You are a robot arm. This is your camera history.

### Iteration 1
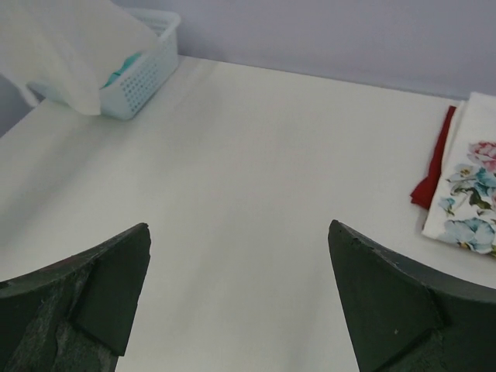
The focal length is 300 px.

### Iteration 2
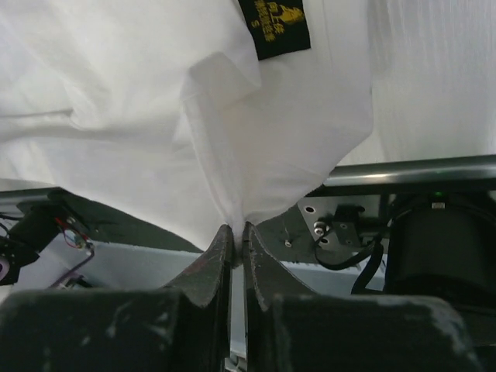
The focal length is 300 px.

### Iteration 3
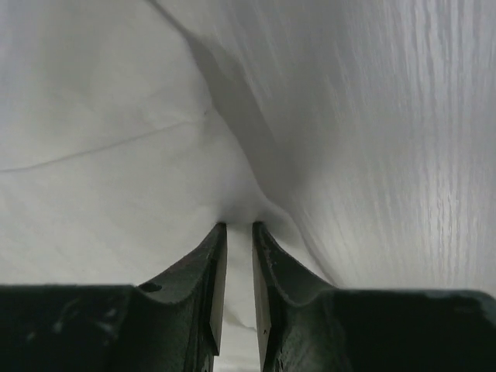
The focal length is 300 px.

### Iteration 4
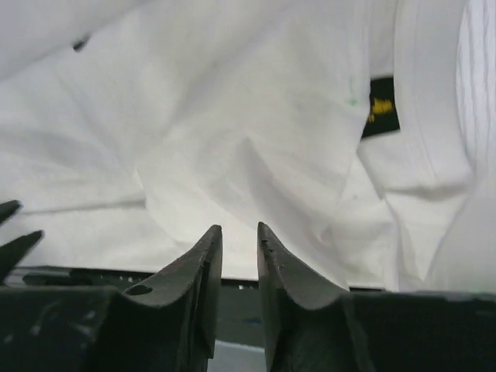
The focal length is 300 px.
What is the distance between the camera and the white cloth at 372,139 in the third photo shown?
roughly 0.103m

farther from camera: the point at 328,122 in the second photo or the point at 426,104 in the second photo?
the point at 328,122 in the second photo

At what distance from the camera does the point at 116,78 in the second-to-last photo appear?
roughly 0.107m

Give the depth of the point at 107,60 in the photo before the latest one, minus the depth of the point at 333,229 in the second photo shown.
-0.155m

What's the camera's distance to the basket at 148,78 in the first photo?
roughly 0.599m

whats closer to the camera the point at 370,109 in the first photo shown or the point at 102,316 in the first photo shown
the point at 102,316 in the first photo shown

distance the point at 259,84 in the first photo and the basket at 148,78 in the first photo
roughly 0.221m

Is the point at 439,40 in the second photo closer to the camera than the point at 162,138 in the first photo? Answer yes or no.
yes

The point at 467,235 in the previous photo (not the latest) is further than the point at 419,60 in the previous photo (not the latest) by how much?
roughly 0.043m

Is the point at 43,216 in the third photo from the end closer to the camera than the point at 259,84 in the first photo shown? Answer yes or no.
yes

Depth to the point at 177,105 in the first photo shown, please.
roughly 0.621m

